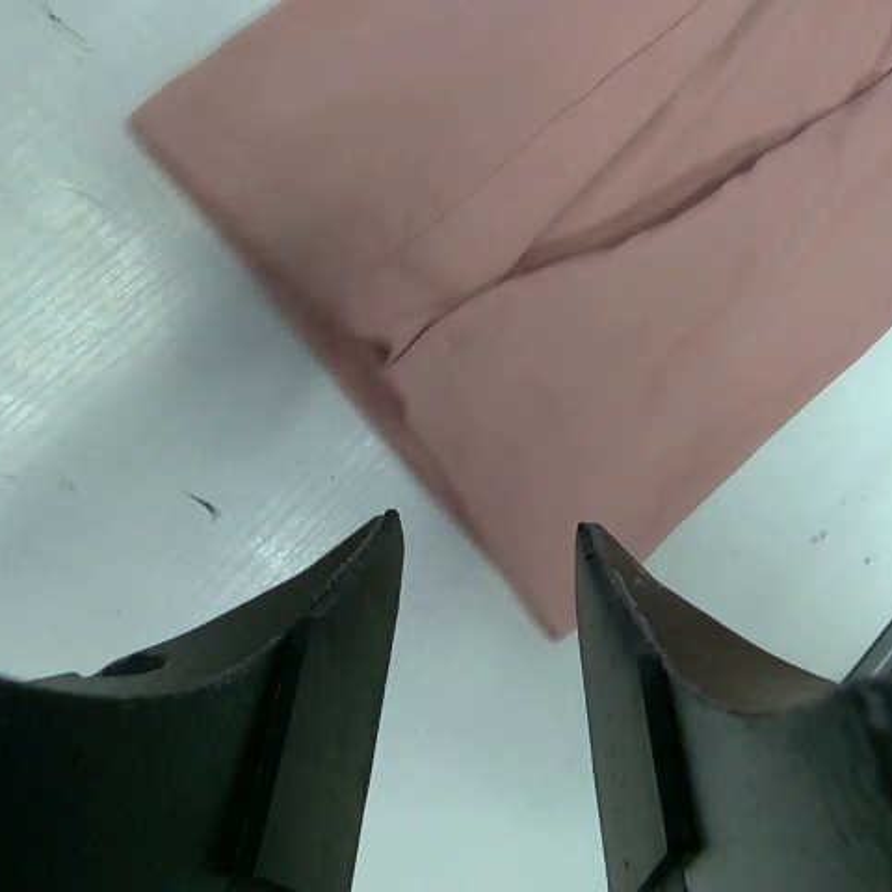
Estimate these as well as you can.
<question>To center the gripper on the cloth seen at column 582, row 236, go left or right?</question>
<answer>Right</answer>
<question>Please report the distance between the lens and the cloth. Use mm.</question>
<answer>277 mm</answer>
